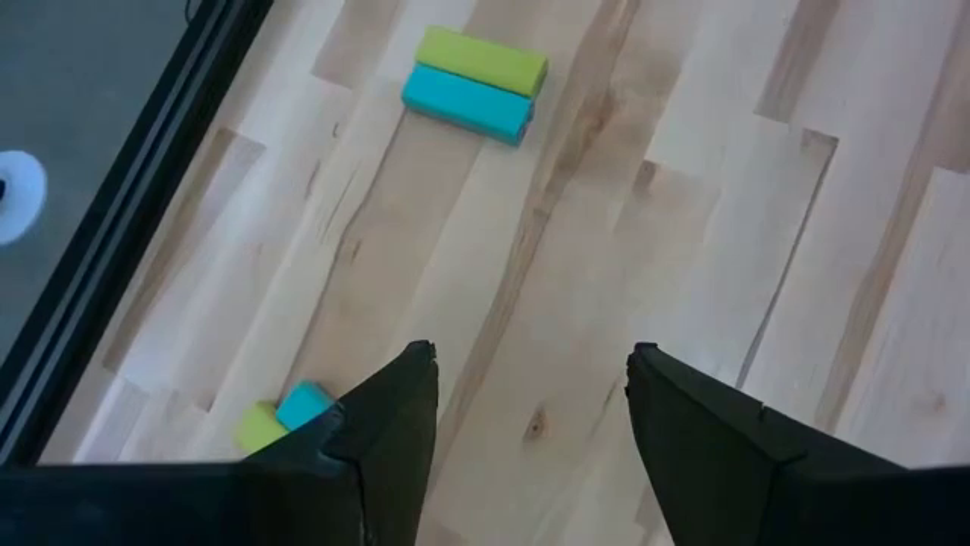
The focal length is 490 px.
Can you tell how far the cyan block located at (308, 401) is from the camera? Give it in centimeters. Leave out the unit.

26.8

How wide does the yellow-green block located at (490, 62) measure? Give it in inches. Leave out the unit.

0.9

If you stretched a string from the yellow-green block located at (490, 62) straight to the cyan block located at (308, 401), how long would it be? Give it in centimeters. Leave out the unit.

21.5

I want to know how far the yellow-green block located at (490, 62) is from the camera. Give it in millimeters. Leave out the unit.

280

